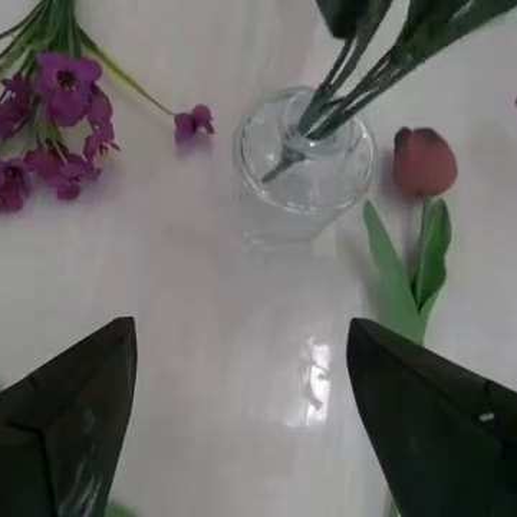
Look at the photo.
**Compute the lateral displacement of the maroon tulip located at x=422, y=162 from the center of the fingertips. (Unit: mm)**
right by 124 millimeters

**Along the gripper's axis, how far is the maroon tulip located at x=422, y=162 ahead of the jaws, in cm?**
18.9 centimeters

